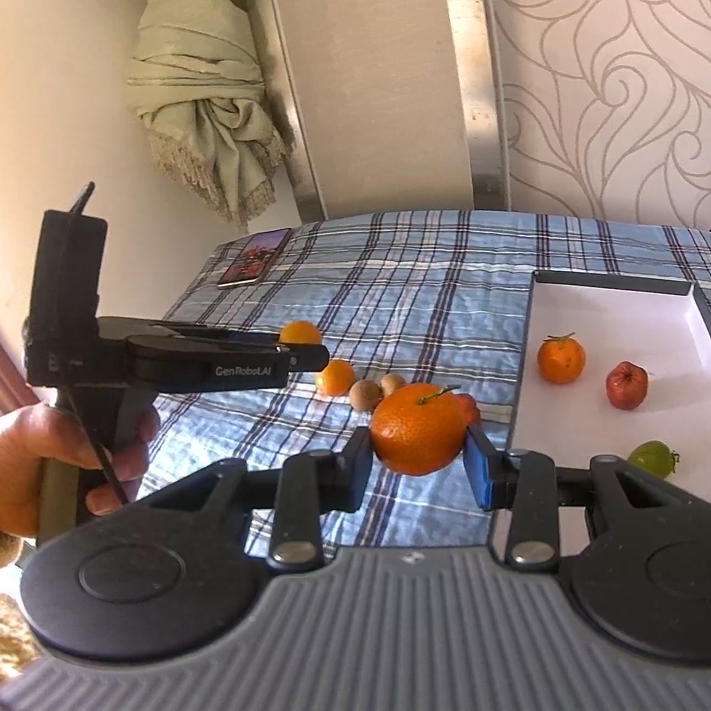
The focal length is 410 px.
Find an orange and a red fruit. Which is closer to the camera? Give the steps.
Orange: at (419, 425), depth ≈ 12.6 cm
Red fruit: at (628, 381), depth ≈ 25.9 cm
Comparison: 12.6 < 25.9
Closer to the camera: orange
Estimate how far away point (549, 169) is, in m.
0.608
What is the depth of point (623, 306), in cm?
36.0
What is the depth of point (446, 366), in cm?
35.4
